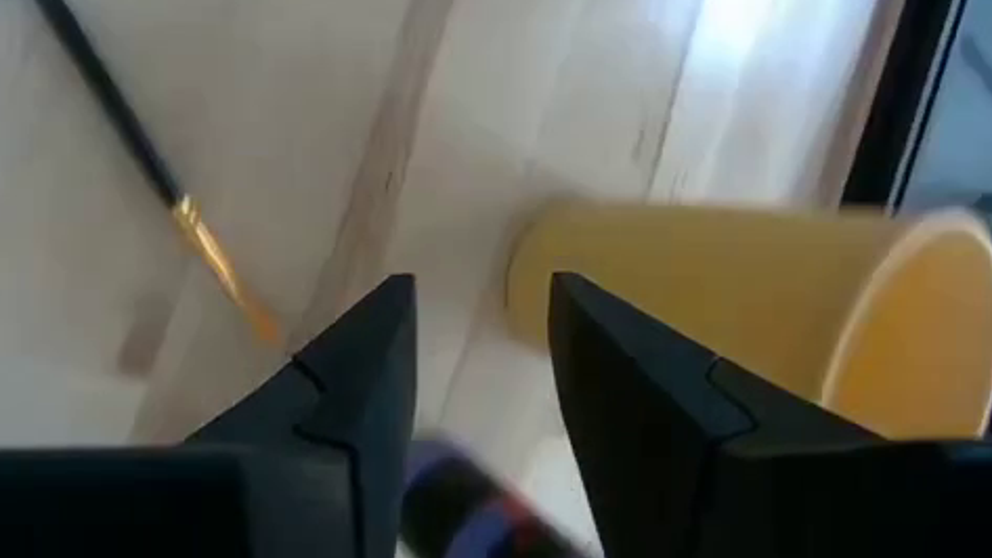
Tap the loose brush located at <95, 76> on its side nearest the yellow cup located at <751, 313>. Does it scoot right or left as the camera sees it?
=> left
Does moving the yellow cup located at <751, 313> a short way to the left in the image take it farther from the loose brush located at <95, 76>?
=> no
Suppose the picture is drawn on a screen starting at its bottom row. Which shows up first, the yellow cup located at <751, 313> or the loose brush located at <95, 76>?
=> the yellow cup
